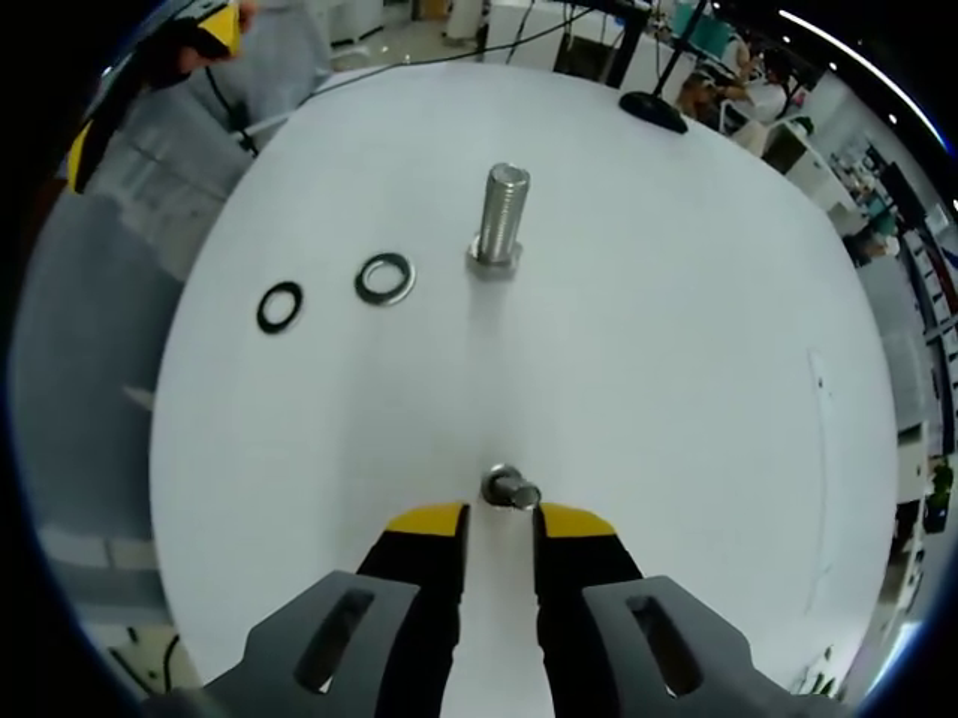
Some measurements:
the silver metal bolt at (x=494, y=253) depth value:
16.2 centimeters
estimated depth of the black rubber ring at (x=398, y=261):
17.4 centimeters
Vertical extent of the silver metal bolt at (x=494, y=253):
6.5 centimeters
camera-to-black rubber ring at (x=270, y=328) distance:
15.4 centimeters
